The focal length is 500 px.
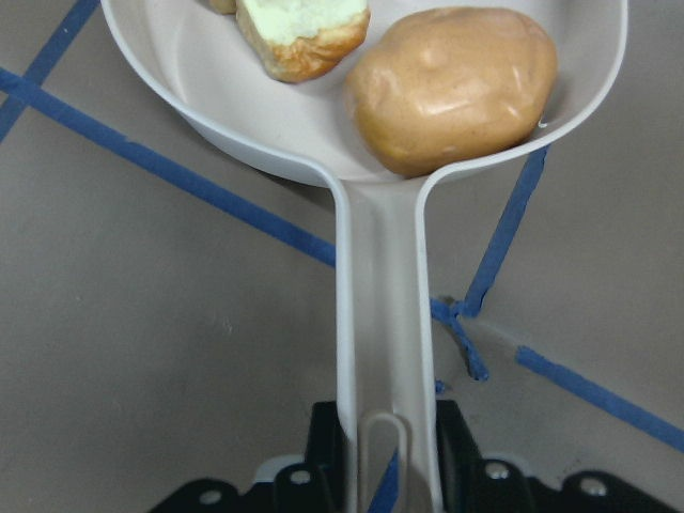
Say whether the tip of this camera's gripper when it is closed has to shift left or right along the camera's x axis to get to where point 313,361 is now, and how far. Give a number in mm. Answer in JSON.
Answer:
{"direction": "left", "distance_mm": 27}

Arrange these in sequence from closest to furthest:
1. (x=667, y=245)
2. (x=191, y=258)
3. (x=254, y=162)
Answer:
(x=254, y=162) → (x=191, y=258) → (x=667, y=245)

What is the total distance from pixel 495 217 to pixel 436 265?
41 millimetres

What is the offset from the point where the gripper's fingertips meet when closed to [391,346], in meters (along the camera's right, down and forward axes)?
(0.003, -0.029, 0.001)

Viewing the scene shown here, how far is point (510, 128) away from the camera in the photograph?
0.215m

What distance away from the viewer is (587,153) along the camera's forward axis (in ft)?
0.876

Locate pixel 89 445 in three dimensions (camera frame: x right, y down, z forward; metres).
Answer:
(-0.110, 0.081, 0.213)

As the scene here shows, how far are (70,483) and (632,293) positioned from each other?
28.0 centimetres

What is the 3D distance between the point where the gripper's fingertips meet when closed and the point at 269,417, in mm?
80

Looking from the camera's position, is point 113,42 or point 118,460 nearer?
point 118,460

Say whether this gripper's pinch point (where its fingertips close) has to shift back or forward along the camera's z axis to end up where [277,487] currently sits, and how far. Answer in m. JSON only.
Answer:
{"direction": "back", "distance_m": 0.051}

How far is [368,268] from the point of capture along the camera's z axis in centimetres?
17.1

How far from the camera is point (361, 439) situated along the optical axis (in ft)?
0.472

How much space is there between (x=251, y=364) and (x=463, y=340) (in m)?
0.100

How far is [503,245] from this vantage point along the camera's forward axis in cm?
25.2

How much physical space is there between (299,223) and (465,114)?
0.298ft

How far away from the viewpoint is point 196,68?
239mm

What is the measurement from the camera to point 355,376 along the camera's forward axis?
0.505ft

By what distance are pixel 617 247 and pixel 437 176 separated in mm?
133

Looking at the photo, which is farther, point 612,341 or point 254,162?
point 612,341

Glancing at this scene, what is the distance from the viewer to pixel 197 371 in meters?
0.224

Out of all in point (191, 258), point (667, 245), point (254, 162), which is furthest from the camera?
point (667, 245)

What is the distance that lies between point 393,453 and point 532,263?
14.3 centimetres

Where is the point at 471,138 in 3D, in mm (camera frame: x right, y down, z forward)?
(55, -52, 214)

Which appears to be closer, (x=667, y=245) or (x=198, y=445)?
(x=198, y=445)

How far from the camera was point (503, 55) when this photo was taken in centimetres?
21.6

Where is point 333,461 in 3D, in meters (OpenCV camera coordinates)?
(-0.003, 0.051, 0.124)
